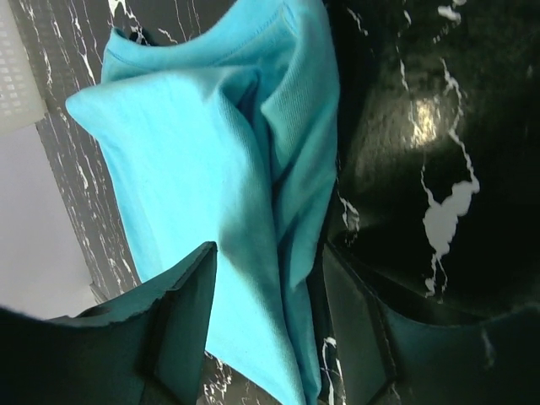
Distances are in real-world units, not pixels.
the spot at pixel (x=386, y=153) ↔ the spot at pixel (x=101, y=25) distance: 0.25 m
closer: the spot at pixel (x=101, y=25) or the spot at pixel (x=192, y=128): the spot at pixel (x=192, y=128)
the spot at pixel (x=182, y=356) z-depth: 0.09 m
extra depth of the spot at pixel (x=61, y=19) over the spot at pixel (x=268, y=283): 0.16 m
